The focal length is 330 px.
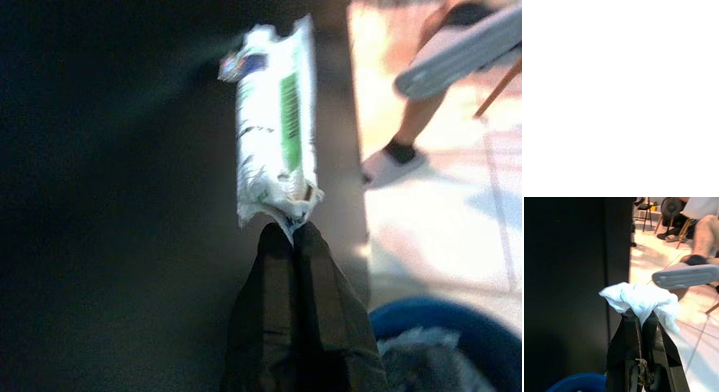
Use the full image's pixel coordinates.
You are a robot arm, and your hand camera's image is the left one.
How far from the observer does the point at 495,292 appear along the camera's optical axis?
0.77 meters

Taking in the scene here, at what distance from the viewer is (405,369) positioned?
54.5cm

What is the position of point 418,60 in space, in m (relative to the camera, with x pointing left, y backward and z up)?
(-0.320, -0.681, 0.278)

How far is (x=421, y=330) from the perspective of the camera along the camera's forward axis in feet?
1.97

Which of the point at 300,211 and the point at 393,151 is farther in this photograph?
the point at 393,151

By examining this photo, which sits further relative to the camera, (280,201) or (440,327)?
(440,327)

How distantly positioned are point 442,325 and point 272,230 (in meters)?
0.63

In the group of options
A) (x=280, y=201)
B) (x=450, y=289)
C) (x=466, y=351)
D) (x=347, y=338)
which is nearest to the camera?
(x=347, y=338)

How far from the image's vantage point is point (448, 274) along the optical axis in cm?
82.2

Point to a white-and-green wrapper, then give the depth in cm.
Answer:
[275, 123], 12.7 cm

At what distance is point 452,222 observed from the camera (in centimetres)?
91.0

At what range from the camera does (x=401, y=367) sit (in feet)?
1.80

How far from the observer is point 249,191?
0.337 feet

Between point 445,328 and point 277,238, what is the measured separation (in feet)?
2.09

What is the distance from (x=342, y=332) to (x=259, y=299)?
1.6 cm

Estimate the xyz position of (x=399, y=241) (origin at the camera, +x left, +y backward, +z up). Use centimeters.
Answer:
(-37.5, -91.8, -12.8)

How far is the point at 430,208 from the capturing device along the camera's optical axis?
95.8 centimetres

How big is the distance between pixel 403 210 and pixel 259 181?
97.4 cm
